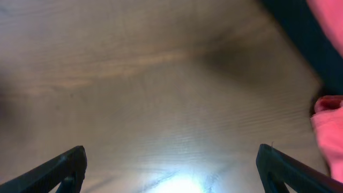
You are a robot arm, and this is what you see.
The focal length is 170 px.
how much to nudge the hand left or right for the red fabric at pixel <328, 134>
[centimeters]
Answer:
20.8 centimeters right
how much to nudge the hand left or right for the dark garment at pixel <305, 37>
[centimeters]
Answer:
20.0 centimeters right
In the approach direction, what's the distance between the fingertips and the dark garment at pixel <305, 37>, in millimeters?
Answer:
198 millimeters
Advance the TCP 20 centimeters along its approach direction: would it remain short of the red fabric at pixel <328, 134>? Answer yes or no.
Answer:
No
